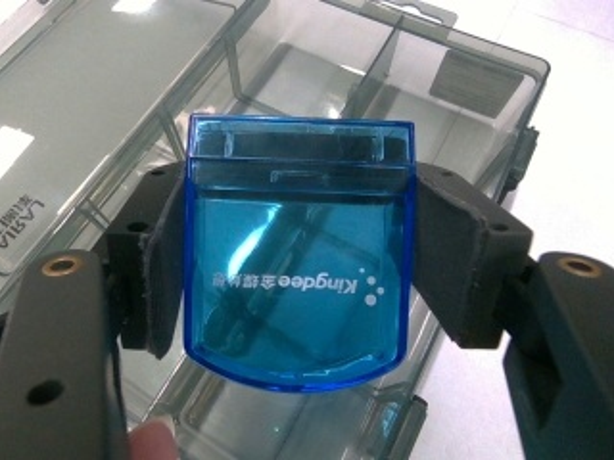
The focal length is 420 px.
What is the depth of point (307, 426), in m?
0.157
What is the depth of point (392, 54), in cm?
19.9
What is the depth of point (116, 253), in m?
0.071
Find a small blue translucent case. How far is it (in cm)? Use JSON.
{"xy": [300, 183], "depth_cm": 8.5}
